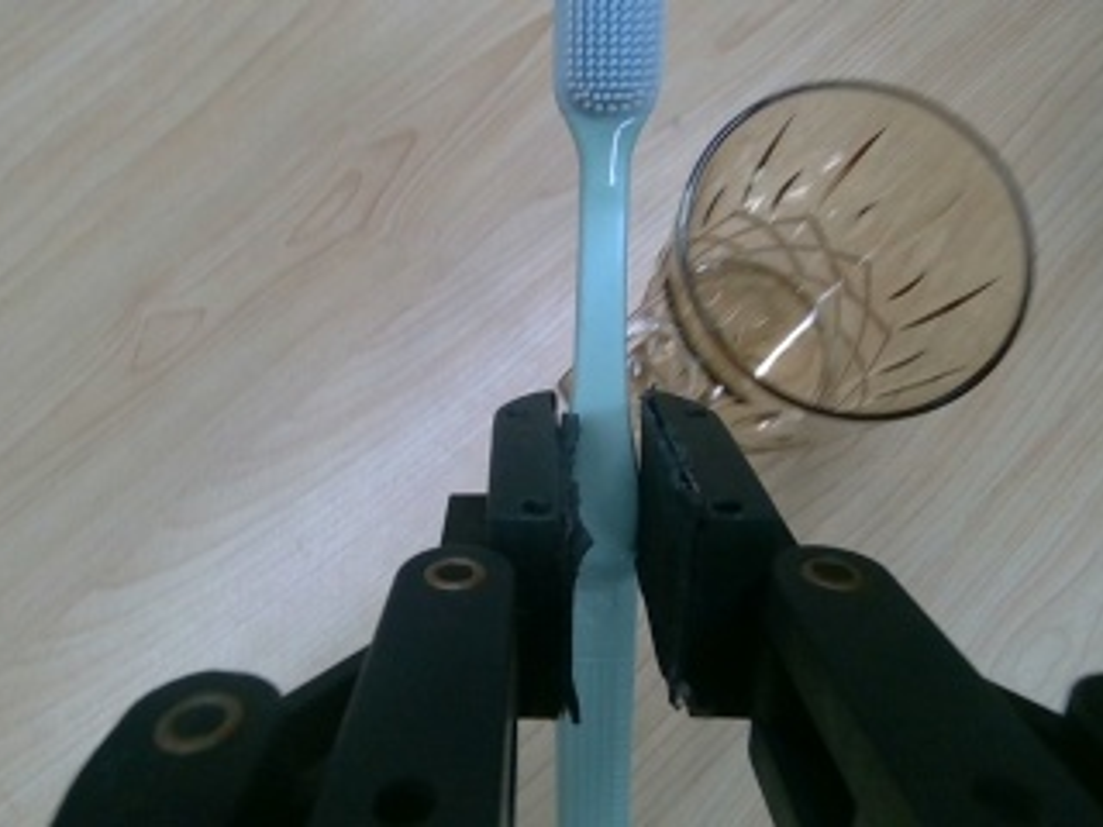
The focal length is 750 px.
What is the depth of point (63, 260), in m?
0.266
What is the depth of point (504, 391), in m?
0.258
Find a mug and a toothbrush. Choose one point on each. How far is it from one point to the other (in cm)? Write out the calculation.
Mug: pixel (842, 260), depth: about 23.7 cm
Toothbrush: pixel (604, 260), depth: about 10.5 cm
Gap across the image: about 9.4 cm
Depth gap = 23.7 - 10.5 = 13.2 cm
Straight-line distance = sqrt(gap across the image^2 + depth gap^2) = sqrt(9.4^2 + 13.2^2) = 16.2 cm
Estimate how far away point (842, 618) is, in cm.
6.5
